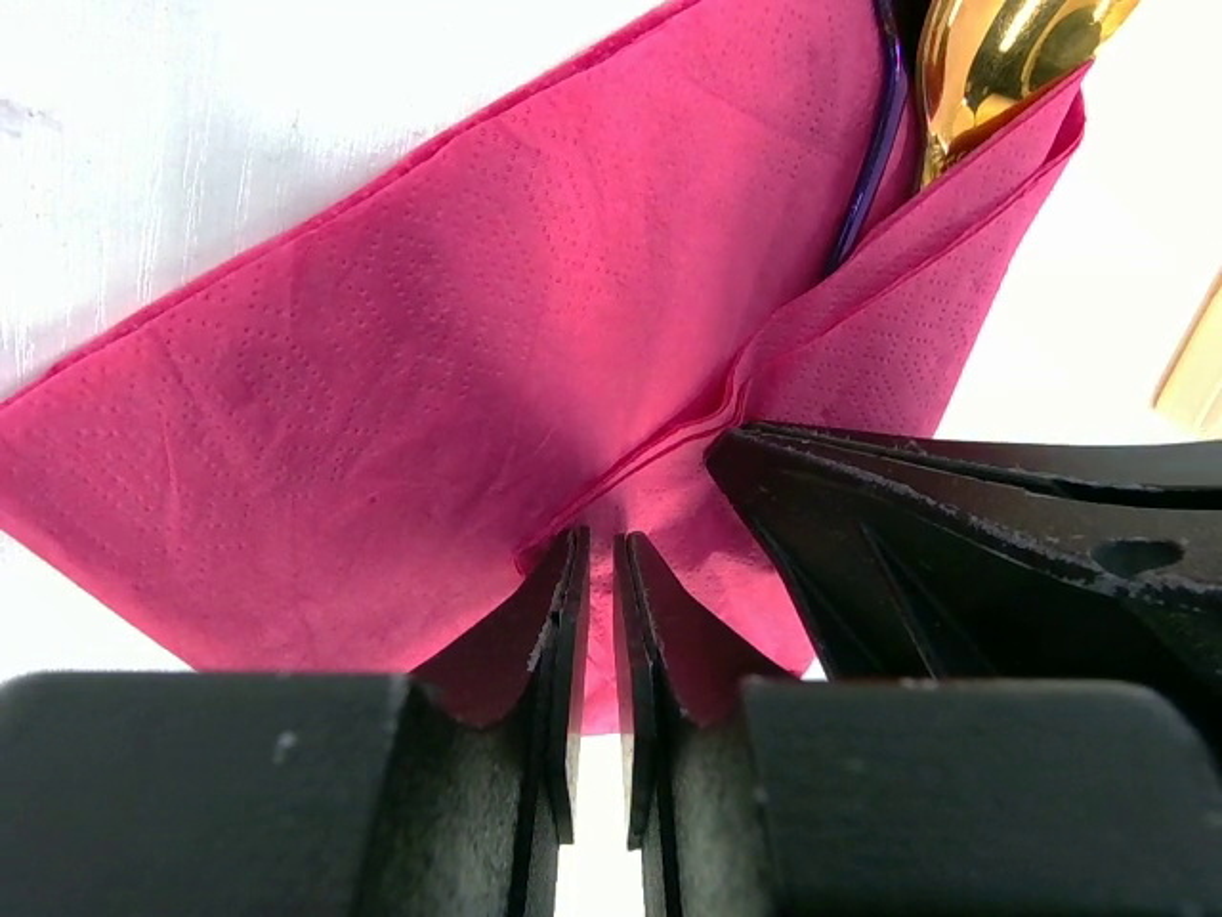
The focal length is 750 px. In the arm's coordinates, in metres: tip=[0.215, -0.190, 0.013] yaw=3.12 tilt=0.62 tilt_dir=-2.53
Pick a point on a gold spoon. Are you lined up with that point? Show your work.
Gold spoon: at (990, 56)
Where the gripper would land, going straight down: (585, 543)
Gap right in the picture ≈ 0.072 m
Gap up in the picture ≈ 0.089 m
Picture right, in the arm's axes = (cos(yaw), sin(yaw)) = (cos(3.12), sin(3.12)) = (-1.000, 0.022)
Picture up, in the arm's axes = (-sin(yaw), cos(yaw)) = (-0.022, -1.000)
Move = gap right · picture right + gap up · picture up = 0.072 · (-1.000, 0.022) + 0.089 · (-0.022, -1.000) = (-0.074, -0.087) m
New position = tip + move = (0.215, -0.190) + (-0.074, -0.087) = (0.141, -0.277) m
Length of the move = √((-0.074)² + (-0.087)²) = 0.114 m
Lined up (within 0.02 m)? 0.114 ≥ 0.02, so no
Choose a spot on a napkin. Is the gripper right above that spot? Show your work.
Napkin: at (302, 469)
Where the gripper would land, going straight down: (585, 543)
Gap right in the picture ≈ -0.049 m
Gap up in the picture ≈ 0.033 m
Picture right, in the arm's axes = (cos(yaw), sin(yaw)) = (cos(3.12), sin(3.12)) = (-1.000, 0.022)
Picture up, in the arm's axes = (-sin(yaw), cos(yaw)) = (-0.022, -1.000)
Move = gap right · picture right + gap up · picture up = -0.049 · (-1.000, 0.022) + 0.033 · (-0.022, -1.000) = (0.048, -0.034) m
New position = tip + move = (0.215, -0.190) + (0.048, -0.034) = (0.263, -0.224) m
Length of the move = √(0.048² + (-0.034)²) = 0.059 m
Lined up (within 0.02 m)? 0.059 ≥ 0.02, so no
